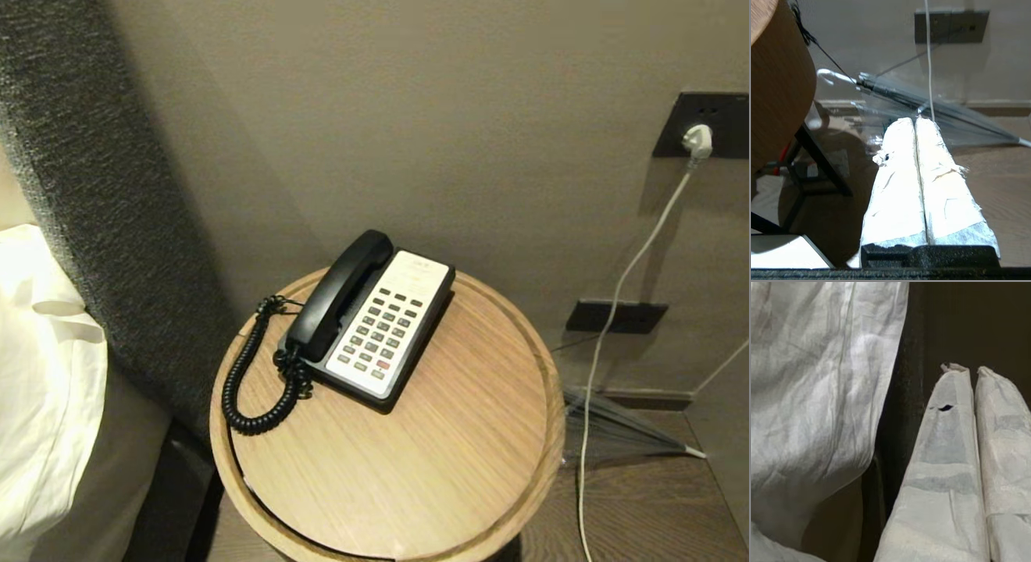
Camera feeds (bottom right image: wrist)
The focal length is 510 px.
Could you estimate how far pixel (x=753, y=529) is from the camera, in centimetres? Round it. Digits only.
25

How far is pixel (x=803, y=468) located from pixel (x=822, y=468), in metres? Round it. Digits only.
0.02

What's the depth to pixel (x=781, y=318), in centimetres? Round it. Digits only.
29

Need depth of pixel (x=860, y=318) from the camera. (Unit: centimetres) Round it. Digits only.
34

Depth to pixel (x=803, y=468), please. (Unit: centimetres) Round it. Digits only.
27

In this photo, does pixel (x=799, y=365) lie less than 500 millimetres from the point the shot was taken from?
yes

